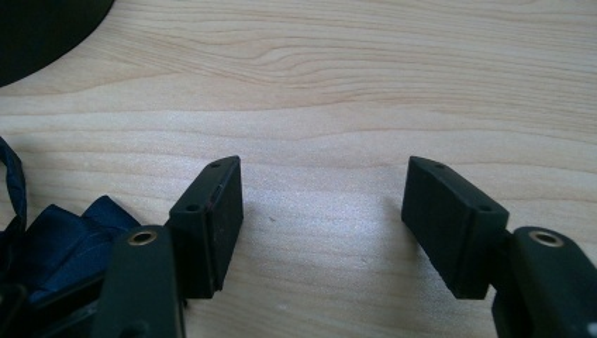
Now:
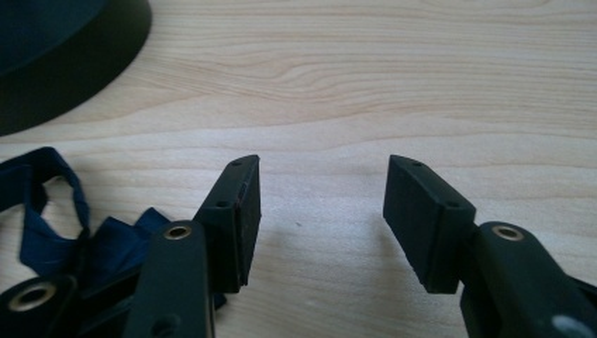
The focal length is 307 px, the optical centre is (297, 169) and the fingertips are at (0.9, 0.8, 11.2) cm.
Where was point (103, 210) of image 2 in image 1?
[46, 196]
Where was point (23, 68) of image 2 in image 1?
out of view
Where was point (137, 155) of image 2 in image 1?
[92, 136]
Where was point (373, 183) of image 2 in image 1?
[355, 177]
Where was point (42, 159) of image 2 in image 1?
out of view
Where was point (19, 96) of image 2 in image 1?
out of view
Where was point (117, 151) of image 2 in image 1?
[69, 130]
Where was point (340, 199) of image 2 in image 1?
[318, 193]
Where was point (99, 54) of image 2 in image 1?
[51, 18]
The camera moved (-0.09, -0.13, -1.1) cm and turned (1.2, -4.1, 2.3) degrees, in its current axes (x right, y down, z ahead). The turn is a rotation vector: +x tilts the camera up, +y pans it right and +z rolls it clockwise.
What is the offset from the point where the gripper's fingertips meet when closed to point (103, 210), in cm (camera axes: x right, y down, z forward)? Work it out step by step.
Match in image 1: (46, 196)
Lens distortion: small
Without the rotation = (46, 196) rotated by (-1.2, 4.1, -2.3) degrees = (81, 210)
Shift in x = 81 − 103 = -22 px
Pixels from centre = 81 − 297 = -216 px
Depth = (focal length × move right − pixels from centre × move ahead) ÷ shift = (307 × (-0.09) − (-216) × (-1.1)) ÷ (-22) = (-27.63 − 237.6) ÷ (-22) = -265.23 ÷ (-22) = 12.1 cm
Right of the camera = (x − centre x) × depth ÷ focal length = (103 − 297) × 12.1 ÷ 307 = -7.6 cm
Down from the camera = (y − centre y) × depth ÷ focal length = (210 − 169) × 12.1 ÷ 307 = 1.6 cm
From the fingertips = (right, down, depth) − fingertips = (-7.6, 1.6, 12.1) − (0.9, 0.8, 11.2) = (-8.5, 0.8, 0.9) cm
Is that point where the fingertips would close? no
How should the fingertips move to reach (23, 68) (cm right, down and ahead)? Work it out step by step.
Match in image 1: out of view, so can't triangulate
Depth by eye ≈ 13.3 cm
Right of the camera ≈ -12.0 cm
Down from the camera ≈ -4.5 cm
From the fingertips = (right, down, depth) − fingertips = (-12.0, -4.5, 13.3) − (0.9, 0.8, 11.2) = (-12.9, -5.3, 2.1) cm
Is that point where the fingertips would close? no
